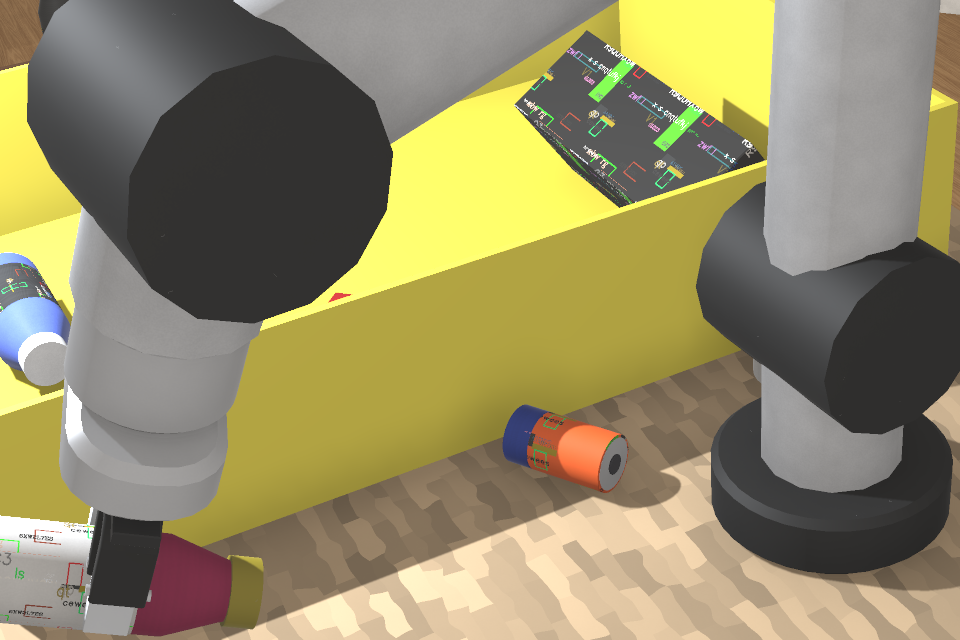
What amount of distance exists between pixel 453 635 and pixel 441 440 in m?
0.146

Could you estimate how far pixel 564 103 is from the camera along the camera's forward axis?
122.0 centimetres

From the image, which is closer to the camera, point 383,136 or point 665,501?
point 383,136

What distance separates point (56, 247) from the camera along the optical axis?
1265 millimetres

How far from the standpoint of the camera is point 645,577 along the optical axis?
0.937 metres

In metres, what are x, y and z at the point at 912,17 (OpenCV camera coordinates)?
(0.187, -0.131, 0.796)

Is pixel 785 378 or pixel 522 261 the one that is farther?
pixel 522 261

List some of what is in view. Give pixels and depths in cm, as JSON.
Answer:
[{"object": "bottle", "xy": [177, 588], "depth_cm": 74.7}]

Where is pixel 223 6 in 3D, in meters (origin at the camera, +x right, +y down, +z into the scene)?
(-0.086, -0.105, 0.618)

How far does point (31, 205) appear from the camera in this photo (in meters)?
1.284

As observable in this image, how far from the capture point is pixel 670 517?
975 mm

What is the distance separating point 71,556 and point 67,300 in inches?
19.35

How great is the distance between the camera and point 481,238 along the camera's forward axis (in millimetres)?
1229

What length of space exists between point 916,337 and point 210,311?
0.395m

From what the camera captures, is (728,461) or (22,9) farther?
(22,9)

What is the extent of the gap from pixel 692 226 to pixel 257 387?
265 mm

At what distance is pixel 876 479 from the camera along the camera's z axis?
0.929 meters

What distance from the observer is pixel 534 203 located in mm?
1263
